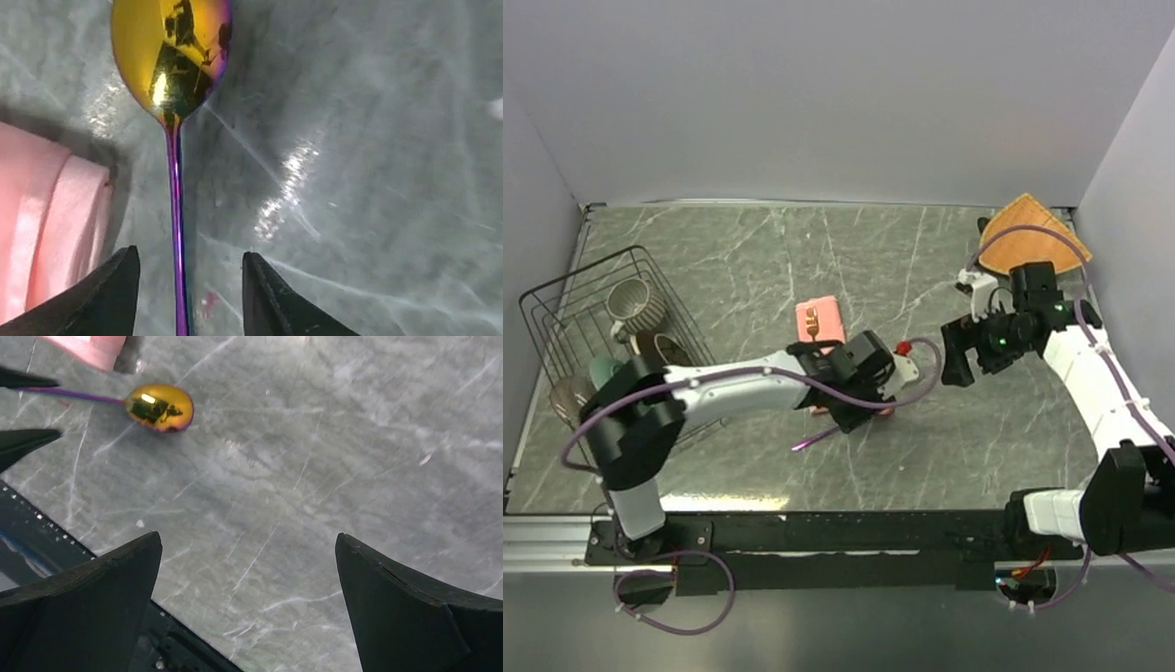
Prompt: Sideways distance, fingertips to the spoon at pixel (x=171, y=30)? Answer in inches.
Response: left 0.2

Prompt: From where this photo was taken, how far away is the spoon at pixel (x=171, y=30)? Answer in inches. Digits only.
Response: 5.7

